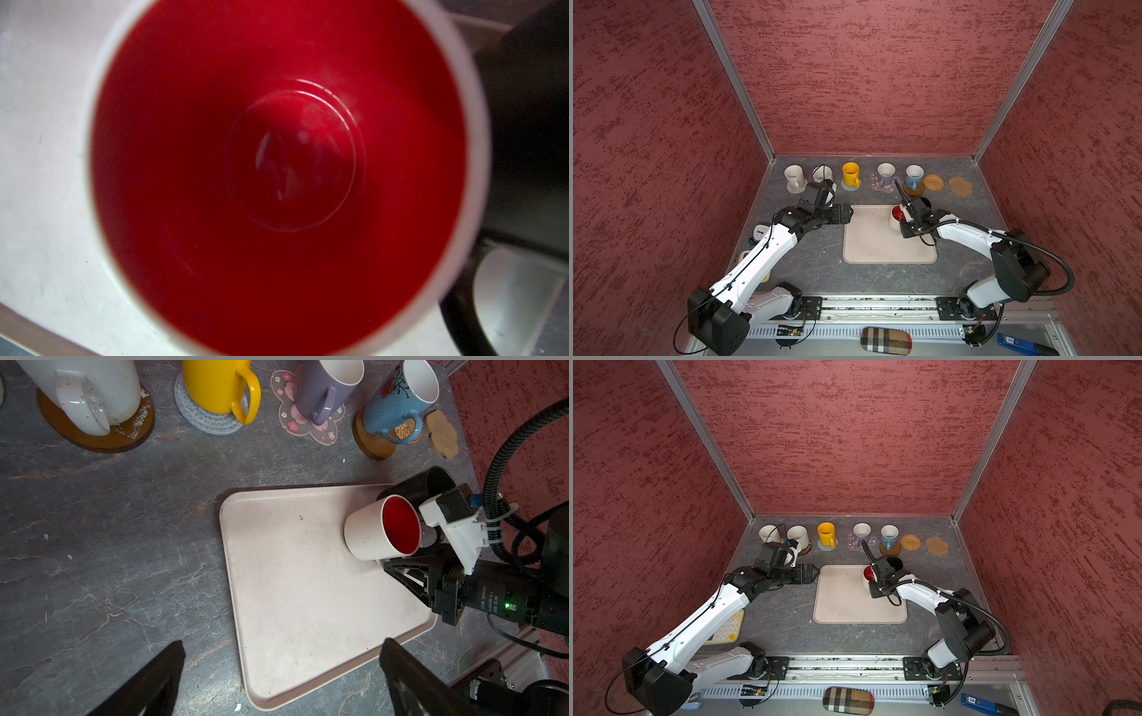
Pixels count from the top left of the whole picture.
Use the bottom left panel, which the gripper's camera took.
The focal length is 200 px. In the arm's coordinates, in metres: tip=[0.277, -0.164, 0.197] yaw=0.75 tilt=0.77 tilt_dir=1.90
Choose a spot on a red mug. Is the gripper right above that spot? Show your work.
Red mug: at (366, 532)
Going straight down, the gripper lands at: (231, 608)
Error right in the image ≈ 0.191 m
Error up in the image ≈ 0.101 m
Image right, in the arm's axes = (cos(yaw), sin(yaw)) = (cos(0.75), sin(0.75)) = (0.732, 0.682)
Image up, in the arm's axes = (-sin(yaw), cos(yaw)) = (-0.682, 0.732)
Move = error right × image right + error up × image up = 0.191 × (0.732, 0.682) + 0.101 × (-0.682, 0.732) = (0.071, 0.204) m
Goal = tip + move = (0.277, -0.164) + (0.071, 0.204) = (0.348, 0.040) m
Length of the move = √(0.071² + 0.204²) = 0.216 m
Lined up (within 0.02 m)? 0.216 ≥ 0.02, so no
